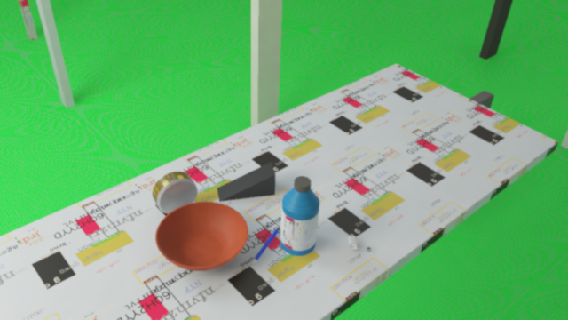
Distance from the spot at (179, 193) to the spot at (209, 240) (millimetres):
112 millimeters
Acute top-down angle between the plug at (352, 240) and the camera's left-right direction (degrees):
86°
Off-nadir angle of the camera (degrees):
52°
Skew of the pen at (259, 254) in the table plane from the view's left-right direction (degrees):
63°
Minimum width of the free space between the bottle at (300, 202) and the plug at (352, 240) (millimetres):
64 millimeters
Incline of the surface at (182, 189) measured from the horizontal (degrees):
90°
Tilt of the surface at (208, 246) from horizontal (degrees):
0°
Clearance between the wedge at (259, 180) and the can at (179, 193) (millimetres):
53 millimeters
